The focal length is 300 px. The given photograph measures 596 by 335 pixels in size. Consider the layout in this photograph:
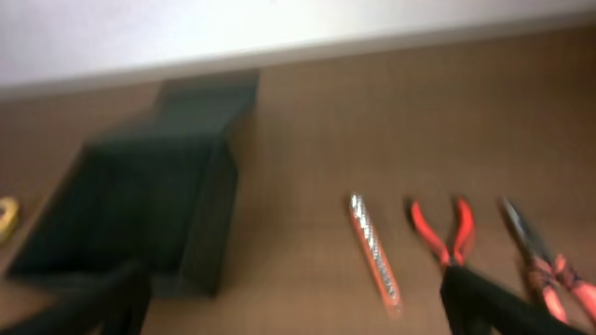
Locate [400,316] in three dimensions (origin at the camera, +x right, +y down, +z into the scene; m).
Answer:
(0.106, 0.151, 0.301)

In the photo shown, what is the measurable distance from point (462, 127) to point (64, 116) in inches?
28.32

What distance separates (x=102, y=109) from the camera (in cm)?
59.1

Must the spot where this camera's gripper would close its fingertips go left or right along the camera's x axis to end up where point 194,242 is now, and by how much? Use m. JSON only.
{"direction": "left", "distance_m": 0.101}

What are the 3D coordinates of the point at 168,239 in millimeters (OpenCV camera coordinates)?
(-166, 96, 393)

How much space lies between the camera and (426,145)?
423mm

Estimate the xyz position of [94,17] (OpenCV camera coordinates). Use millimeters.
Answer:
(-382, -284, 570)

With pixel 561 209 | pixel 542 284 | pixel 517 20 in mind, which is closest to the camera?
pixel 542 284

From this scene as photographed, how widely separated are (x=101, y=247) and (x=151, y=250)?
0.239 feet

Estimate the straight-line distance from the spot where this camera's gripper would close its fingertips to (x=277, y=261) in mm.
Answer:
272

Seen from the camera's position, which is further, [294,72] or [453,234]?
[294,72]

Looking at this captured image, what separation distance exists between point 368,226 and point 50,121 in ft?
2.10

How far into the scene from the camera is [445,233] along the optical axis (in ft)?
1.13

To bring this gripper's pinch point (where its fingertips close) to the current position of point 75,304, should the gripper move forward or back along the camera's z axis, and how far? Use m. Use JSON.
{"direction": "back", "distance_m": 0.030}

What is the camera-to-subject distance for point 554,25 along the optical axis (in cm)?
53.9

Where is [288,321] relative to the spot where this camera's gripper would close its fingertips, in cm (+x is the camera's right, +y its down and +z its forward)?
(-0.7, 12.7, 22.0)

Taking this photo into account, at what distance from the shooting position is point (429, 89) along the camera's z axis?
0.49m

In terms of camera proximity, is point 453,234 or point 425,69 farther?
point 425,69

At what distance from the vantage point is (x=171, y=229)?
0.40 metres

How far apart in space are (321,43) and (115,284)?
0.61 metres

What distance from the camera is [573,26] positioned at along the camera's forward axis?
52.9 centimetres

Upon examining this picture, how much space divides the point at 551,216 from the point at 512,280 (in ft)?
0.32

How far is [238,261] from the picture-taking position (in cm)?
36.2

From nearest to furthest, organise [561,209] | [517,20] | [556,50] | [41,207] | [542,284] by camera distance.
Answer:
1. [542,284]
2. [561,209]
3. [41,207]
4. [556,50]
5. [517,20]

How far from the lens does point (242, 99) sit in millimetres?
543

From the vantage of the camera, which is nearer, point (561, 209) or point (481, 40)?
point (561, 209)

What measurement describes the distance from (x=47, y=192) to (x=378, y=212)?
1.672 ft
